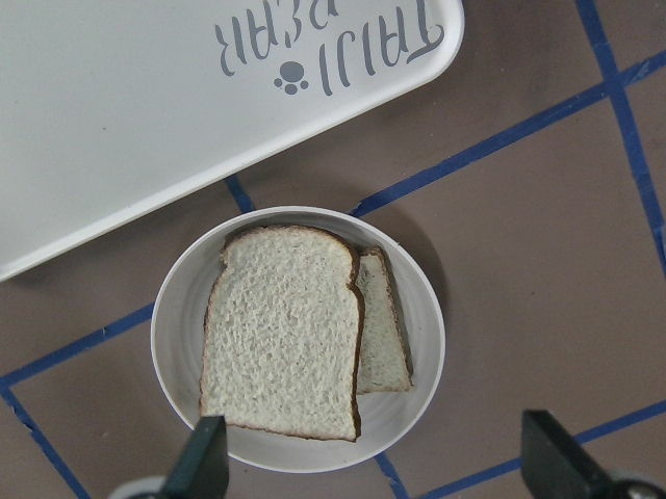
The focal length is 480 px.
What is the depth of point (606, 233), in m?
0.327
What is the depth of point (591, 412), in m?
0.366
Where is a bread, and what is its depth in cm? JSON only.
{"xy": [283, 322], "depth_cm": 31.1}
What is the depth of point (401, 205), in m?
0.325
